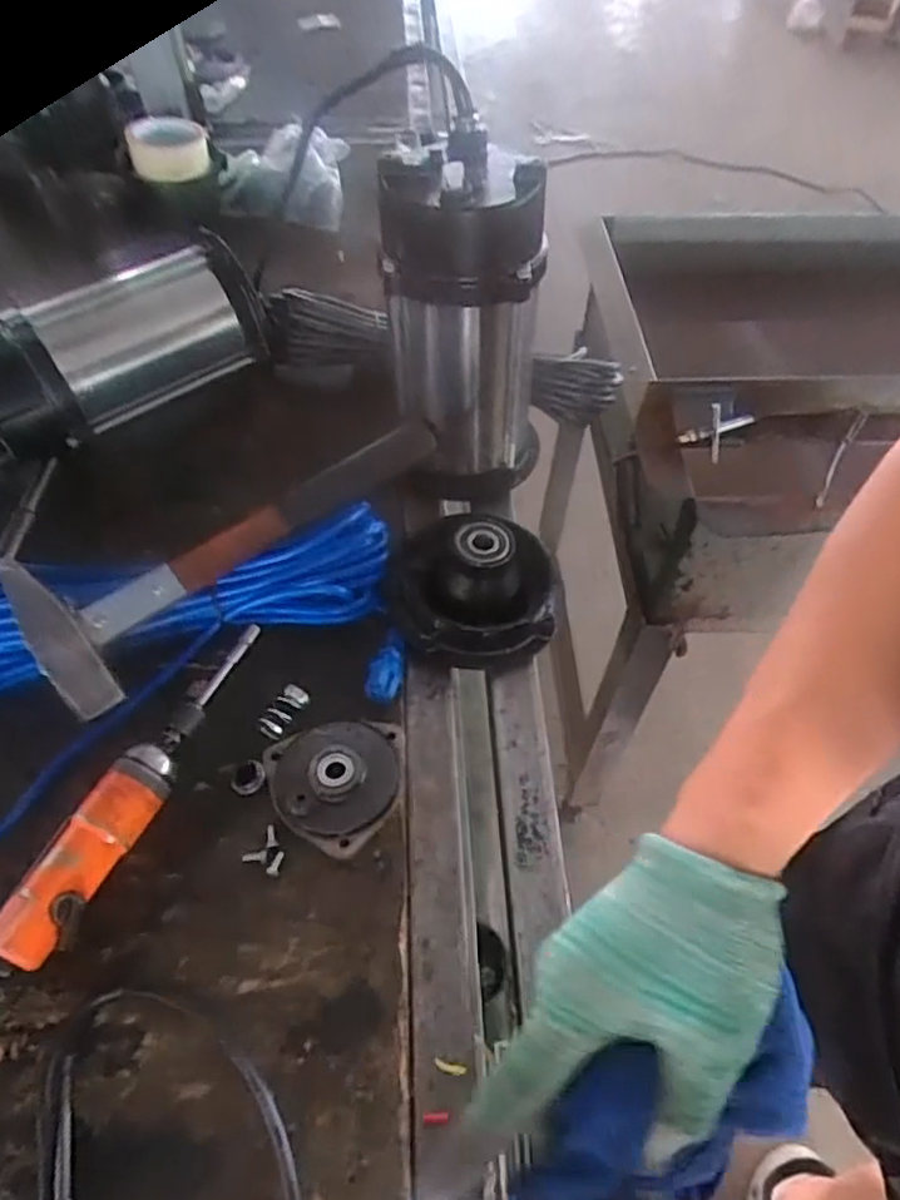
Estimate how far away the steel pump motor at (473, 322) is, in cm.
60.7
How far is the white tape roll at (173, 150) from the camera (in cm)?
93.3
